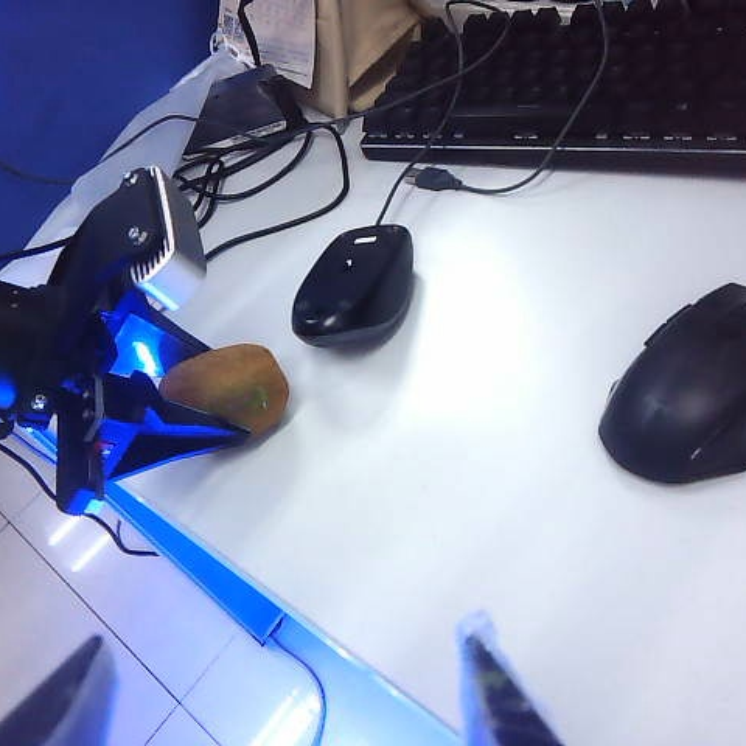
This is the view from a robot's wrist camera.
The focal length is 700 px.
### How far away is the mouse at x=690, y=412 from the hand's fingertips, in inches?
10.2 in, roughly.

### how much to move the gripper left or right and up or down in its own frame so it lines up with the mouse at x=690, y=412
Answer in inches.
Shift 5.9 in right and 3.6 in down.

